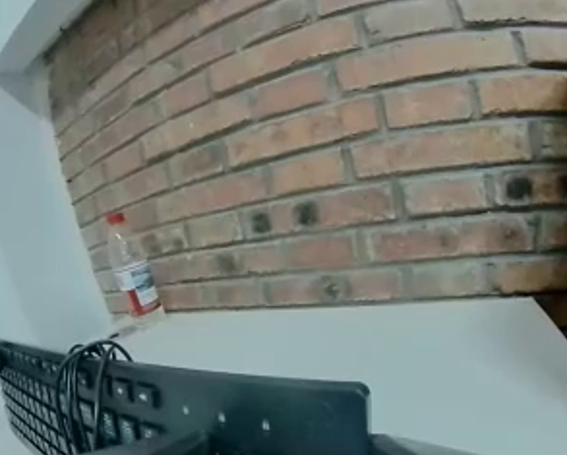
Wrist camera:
The surface at x=198, y=153 is at a depth of 0.488 m.
The range from the camera to the surface at x=391, y=399 is 0.212 m.
From the lens, the surface at x=420, y=167 is about 0.364 m away.
The depth of the surface at x=331, y=202 is 0.417 m.
The estimated depth of the surface at x=401, y=210 from the camera is 0.381 m.
The surface at x=281, y=37 sits 0.406 m from the camera.
The surface at x=200, y=357 lies at roughly 0.363 m from the camera.
The surface at x=391, y=399 lies at a distance from the surface at x=401, y=210 of about 0.248 m.
